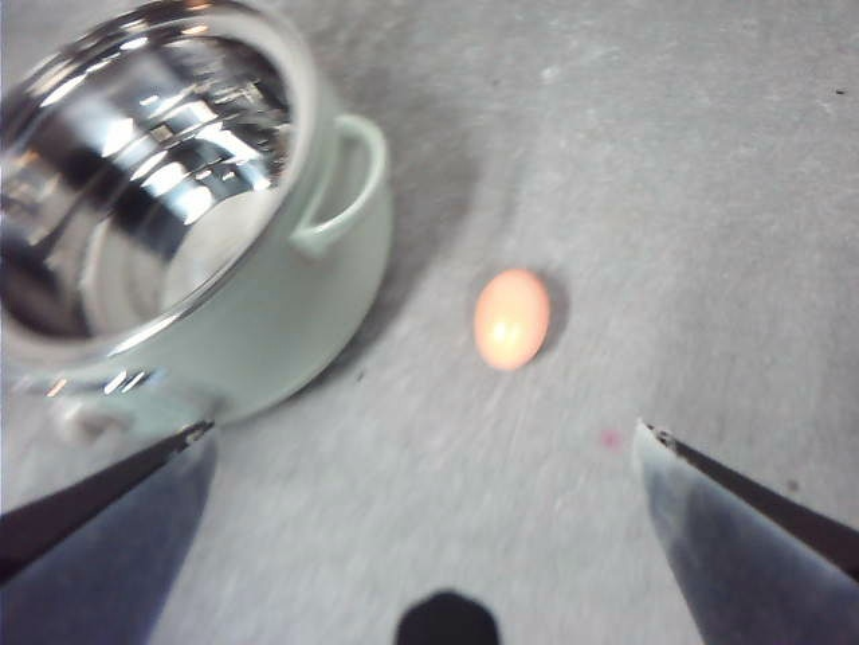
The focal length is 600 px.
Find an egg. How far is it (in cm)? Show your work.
Location: (510, 319)
Endpoints: (512, 269), (512, 370)
Size in pixels = 370 - 269 = 101 px
Real size: about 5.9 cm
Depth = focal length * real size / size in pixels = 600 * 5.9 / 101 = 35.0 cm
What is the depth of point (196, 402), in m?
0.329
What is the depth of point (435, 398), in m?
0.371
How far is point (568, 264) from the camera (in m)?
0.380
